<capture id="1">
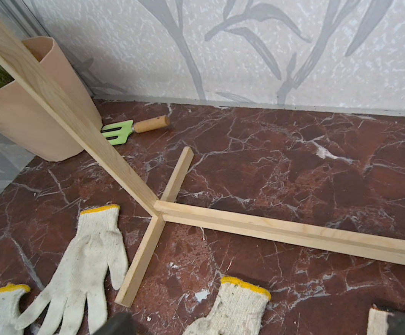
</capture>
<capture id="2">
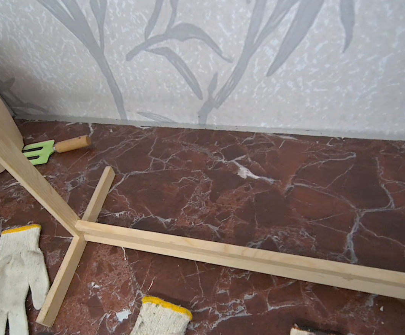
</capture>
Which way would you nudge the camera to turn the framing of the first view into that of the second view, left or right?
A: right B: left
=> A
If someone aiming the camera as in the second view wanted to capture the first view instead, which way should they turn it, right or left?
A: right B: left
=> B
